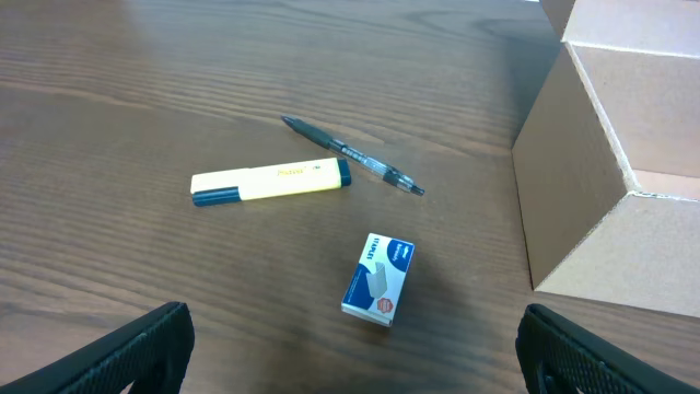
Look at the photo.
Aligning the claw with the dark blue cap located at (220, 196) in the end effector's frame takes 9.5 cm to the left and 4.0 cm down.
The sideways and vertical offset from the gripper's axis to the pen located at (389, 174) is 3.0 cm to the right and 3.5 cm down.
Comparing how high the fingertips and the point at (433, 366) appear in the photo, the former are higher.
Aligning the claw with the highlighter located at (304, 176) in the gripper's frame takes 3.5 cm to the left and 3.1 cm down.
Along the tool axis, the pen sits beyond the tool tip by 18.8 cm.
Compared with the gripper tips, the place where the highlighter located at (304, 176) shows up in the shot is higher.
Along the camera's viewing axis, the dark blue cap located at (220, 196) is 25.6 cm out.
